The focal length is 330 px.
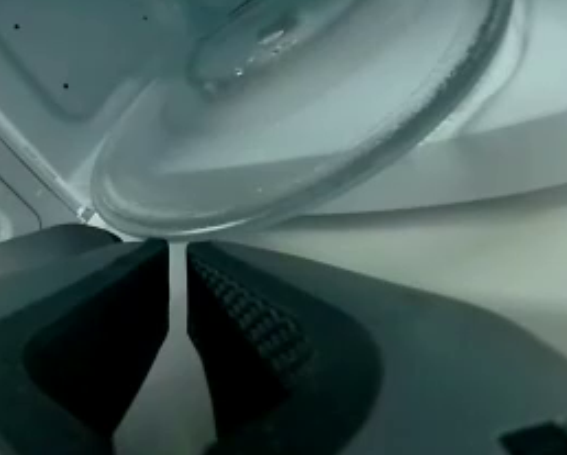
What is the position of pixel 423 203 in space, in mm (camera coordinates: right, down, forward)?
(43, -6, 108)

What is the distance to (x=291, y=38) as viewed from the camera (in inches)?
6.80

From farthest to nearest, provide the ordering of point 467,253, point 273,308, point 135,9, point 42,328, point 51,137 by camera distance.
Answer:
point 135,9
point 51,137
point 467,253
point 273,308
point 42,328

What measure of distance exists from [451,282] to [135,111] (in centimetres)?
22.8

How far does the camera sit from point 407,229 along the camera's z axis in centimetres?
13.2

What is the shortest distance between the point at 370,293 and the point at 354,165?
3.5 centimetres

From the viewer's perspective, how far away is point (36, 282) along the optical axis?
74 millimetres

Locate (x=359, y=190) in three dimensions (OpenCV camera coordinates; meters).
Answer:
(0.024, -0.011, 0.110)

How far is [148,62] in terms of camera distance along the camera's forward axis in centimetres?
26.4

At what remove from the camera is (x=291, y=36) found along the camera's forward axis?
0.17 m

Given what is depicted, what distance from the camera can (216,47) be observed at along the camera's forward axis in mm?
237

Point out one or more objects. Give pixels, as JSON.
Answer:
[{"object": "glass turntable plate", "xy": [326, 84]}]

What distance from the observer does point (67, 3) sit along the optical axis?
18.7cm

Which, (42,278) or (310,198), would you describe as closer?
(42,278)

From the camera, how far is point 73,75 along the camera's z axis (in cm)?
20.2

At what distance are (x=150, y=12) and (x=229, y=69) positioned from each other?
0.17m

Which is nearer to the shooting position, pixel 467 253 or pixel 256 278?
pixel 256 278

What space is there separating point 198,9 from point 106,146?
20.5cm
